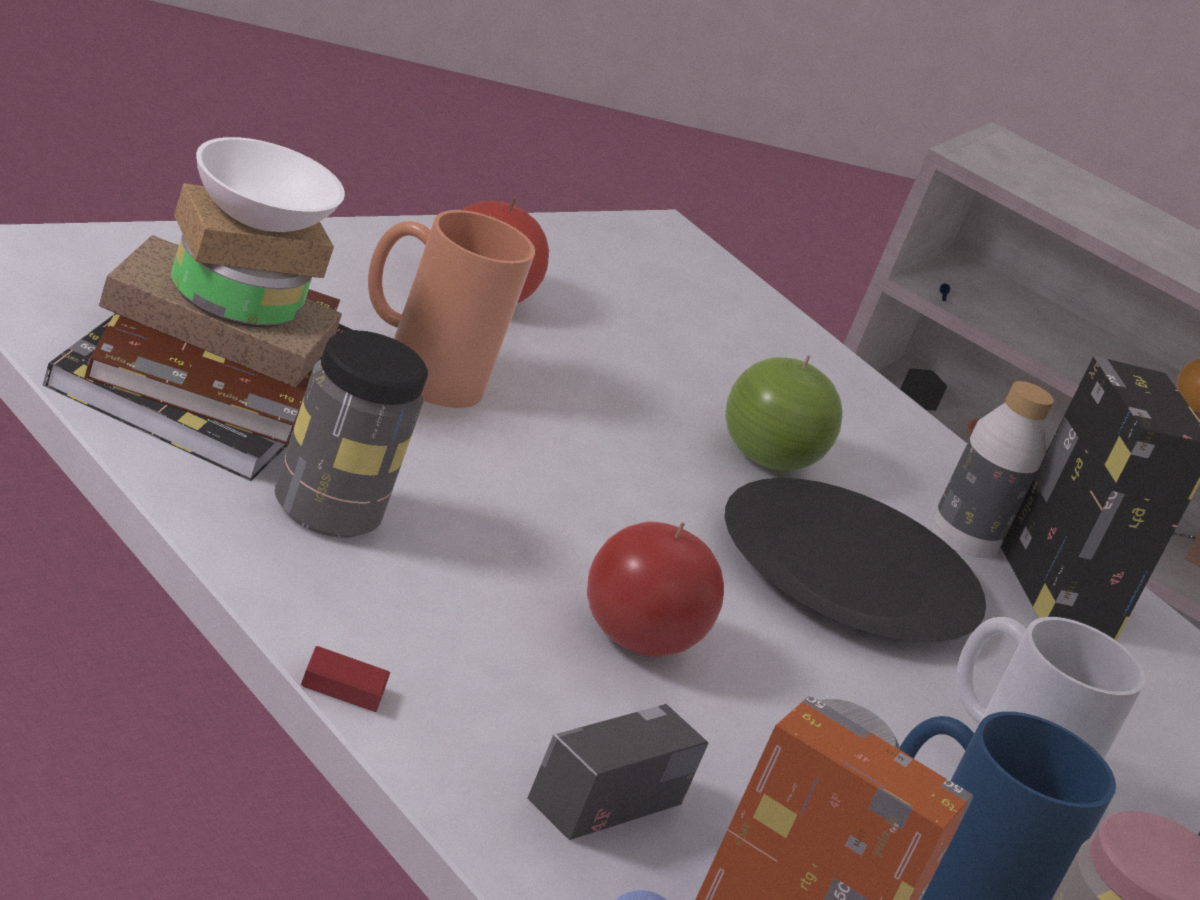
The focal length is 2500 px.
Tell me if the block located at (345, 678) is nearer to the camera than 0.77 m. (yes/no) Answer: No.
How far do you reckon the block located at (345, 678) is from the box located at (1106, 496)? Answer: 0.57 m.
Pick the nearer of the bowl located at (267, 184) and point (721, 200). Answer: The bowl located at (267, 184).
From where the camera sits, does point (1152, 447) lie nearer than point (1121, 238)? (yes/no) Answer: Yes.
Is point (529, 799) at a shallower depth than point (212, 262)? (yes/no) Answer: Yes.
